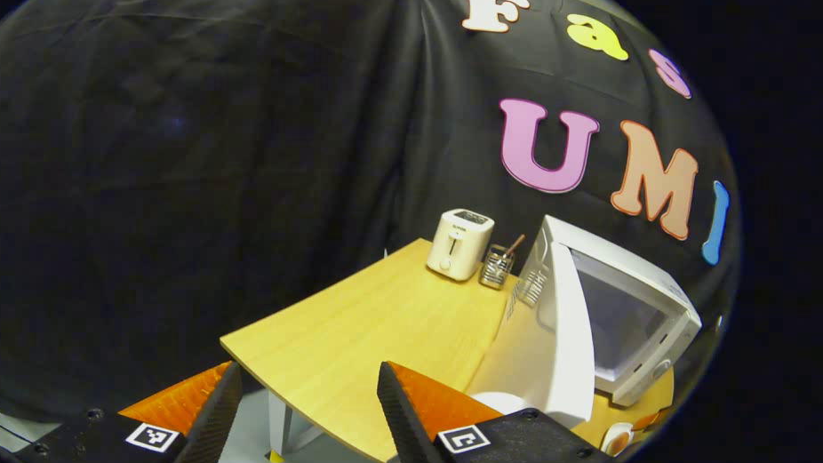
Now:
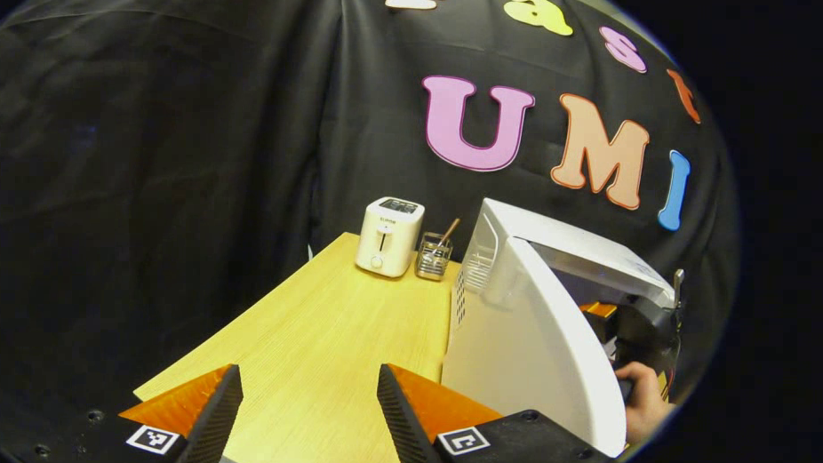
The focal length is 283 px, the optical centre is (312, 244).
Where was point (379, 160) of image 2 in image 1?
[457, 174]
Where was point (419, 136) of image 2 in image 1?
[494, 155]
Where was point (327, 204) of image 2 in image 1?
[407, 211]
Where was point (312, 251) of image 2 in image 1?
[387, 251]
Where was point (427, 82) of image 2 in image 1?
[504, 104]
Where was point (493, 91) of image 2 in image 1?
[562, 115]
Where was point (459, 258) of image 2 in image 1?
[518, 271]
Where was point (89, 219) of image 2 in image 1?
[203, 195]
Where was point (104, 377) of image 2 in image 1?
[179, 334]
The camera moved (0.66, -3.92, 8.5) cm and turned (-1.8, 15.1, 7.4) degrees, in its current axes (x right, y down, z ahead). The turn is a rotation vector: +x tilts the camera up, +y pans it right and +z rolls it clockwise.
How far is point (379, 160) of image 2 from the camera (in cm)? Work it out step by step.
Match in image 1: (457, 174)
Lens distortion: too large to triangulate
Depth: about 79.1 cm
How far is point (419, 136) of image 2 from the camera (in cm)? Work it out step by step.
Match in image 1: (494, 155)
Lens distortion: too large to triangulate
Depth: about 72.3 cm
